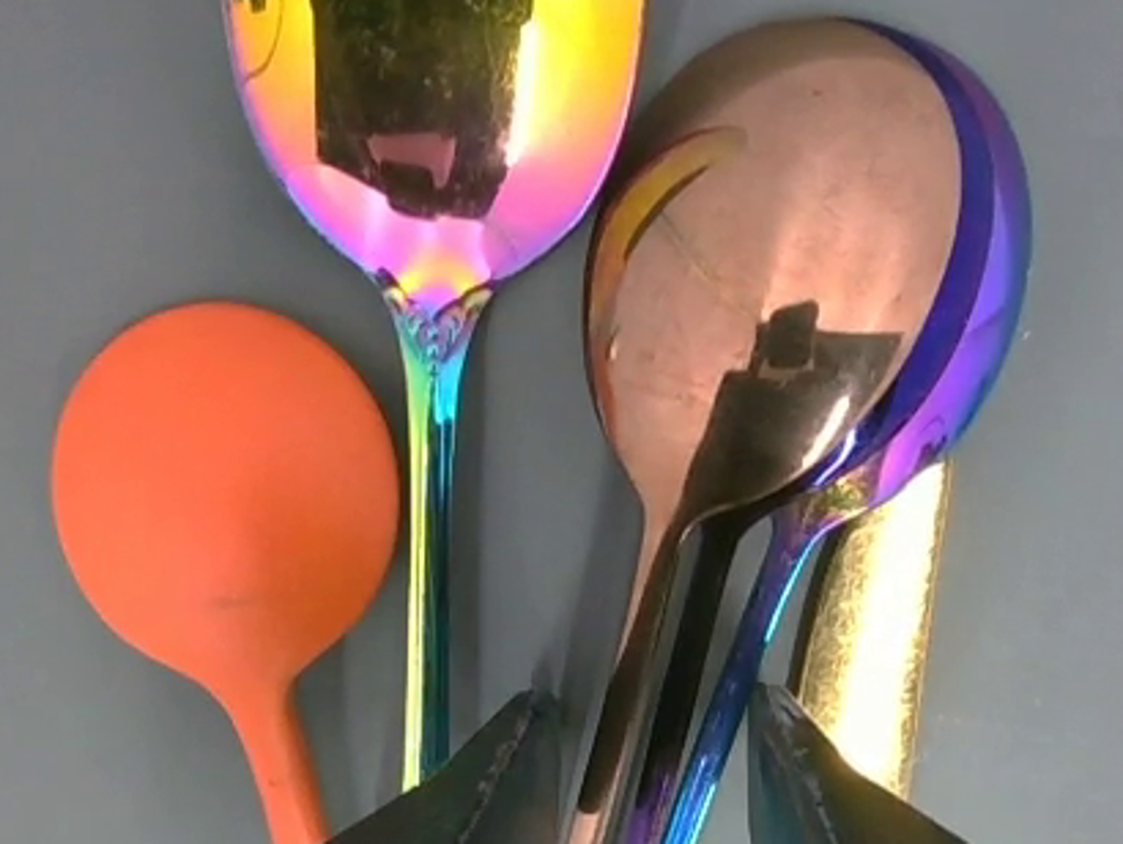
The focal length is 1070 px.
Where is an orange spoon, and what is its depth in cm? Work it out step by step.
Pixel: (223, 491)
Edges: (136, 649), (396, 458)
Size in the image = √((396 − 136)² + (649 − 458)²) = 323 px
Actual size ≈ 3.9 cm
Distance from the camera = focal length × actual size ÷ size in the image = 1070 × 3.9 ÷ 323 = 12.9 cm
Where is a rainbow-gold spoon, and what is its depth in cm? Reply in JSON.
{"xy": [436, 80], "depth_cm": 10.2}
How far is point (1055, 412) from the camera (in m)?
0.14
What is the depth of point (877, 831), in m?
0.09
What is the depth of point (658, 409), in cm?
11.6
